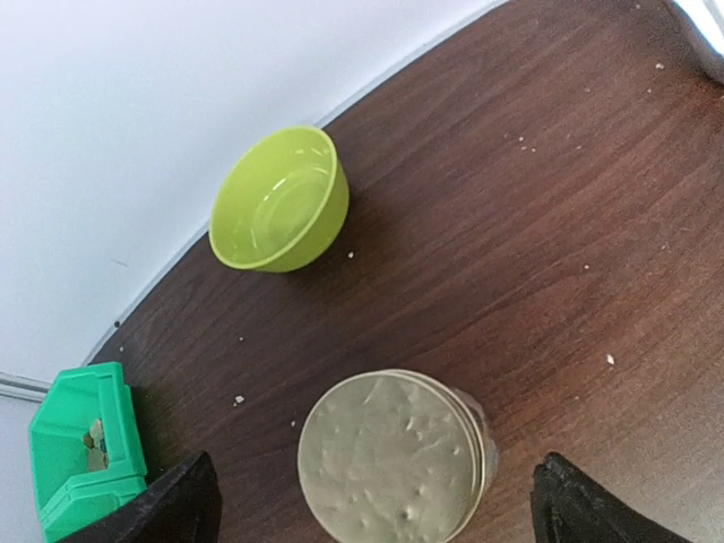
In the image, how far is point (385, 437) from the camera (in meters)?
0.148

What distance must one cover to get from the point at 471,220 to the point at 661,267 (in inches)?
4.77

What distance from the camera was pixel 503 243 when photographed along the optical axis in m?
0.219

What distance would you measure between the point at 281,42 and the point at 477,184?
0.196 m

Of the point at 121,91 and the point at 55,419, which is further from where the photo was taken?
the point at 55,419

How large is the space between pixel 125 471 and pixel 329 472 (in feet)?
0.759

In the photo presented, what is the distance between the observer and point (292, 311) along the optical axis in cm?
27.3

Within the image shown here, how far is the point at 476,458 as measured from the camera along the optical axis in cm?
13.1

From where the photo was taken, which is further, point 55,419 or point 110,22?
point 55,419

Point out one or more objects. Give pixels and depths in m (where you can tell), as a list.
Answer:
- lid (390,458): 0.144 m
- jar (475,419)
- lime bowl (281,201): 0.292 m
- green bin (79,475)

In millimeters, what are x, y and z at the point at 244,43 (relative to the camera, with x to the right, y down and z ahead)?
(-101, -190, 250)

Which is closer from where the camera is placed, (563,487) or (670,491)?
(563,487)

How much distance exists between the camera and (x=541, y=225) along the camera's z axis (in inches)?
8.34

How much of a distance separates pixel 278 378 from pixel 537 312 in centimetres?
17.8

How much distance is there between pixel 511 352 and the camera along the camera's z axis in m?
0.198

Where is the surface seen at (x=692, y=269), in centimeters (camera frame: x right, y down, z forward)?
(18.0, -0.7, 16.1)

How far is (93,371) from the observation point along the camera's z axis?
301 millimetres

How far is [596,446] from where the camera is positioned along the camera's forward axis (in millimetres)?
160
